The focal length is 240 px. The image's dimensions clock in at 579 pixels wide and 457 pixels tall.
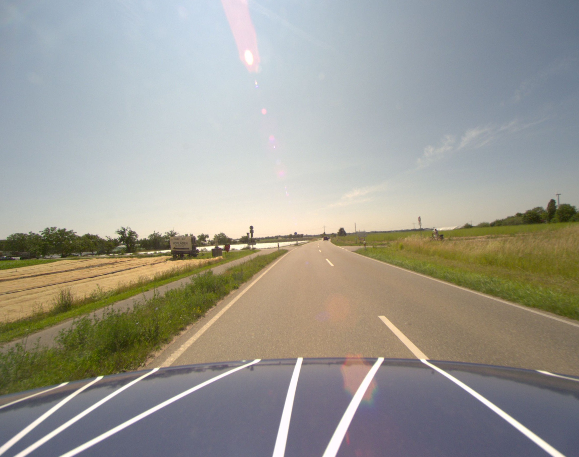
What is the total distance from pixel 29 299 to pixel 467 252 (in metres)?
23.5

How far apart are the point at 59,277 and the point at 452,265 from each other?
31.6 meters

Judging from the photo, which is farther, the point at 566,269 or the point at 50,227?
the point at 50,227

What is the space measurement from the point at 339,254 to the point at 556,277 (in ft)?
46.4

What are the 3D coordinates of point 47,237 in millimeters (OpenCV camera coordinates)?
(-64549, 2348, 67705)

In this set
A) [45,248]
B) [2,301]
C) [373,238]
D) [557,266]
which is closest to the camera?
[557,266]

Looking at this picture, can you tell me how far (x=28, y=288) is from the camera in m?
17.2

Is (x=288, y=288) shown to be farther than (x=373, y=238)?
No

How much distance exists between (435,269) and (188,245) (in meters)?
30.6

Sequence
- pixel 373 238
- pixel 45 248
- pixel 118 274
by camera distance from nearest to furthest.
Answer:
pixel 118 274, pixel 373 238, pixel 45 248

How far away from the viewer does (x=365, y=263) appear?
13.8 metres

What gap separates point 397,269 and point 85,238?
290ft

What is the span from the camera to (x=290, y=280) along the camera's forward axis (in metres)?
9.20

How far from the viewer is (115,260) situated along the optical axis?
39.5 metres

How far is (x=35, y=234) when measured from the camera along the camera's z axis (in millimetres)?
64665

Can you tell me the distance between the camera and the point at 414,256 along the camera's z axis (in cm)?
1653

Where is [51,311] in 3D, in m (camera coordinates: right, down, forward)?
(-9.33, 3.27, 9.79)

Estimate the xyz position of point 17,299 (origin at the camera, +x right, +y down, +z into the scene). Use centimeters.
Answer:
(-1479, 391, 1371)

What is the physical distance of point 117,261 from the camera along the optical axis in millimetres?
37698

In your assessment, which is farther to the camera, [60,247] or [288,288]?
[60,247]

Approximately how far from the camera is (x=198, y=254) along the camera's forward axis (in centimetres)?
3355

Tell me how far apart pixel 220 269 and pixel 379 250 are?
14.3m

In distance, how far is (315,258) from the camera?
17685mm
